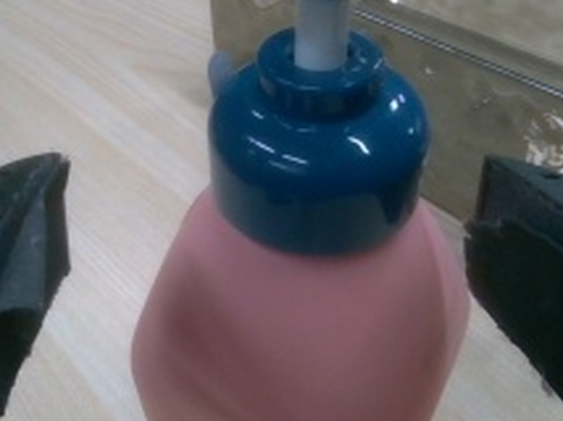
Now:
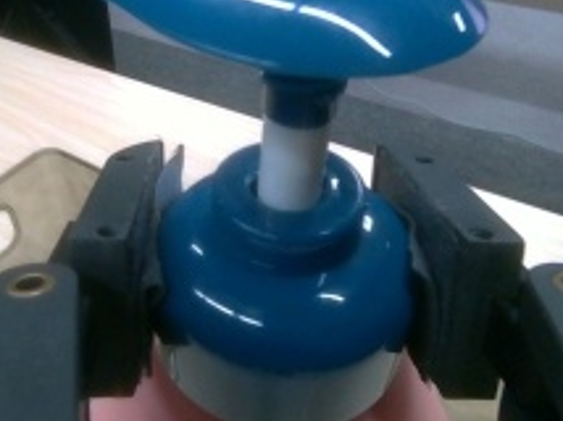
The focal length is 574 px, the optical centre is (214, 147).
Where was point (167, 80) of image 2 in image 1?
out of view
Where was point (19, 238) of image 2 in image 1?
out of view
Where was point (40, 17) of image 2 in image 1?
out of view
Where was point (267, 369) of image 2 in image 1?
on the gripper
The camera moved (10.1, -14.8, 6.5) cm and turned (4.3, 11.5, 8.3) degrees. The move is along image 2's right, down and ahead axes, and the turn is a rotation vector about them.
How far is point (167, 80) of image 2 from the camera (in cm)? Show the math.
Same point in image 1: out of view, so can't triangulate
Estimated depth: about 177.1 cm
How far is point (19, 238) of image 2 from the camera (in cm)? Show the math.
Same point in image 1: out of view, so can't triangulate
Estimated depth: about 31.8 cm
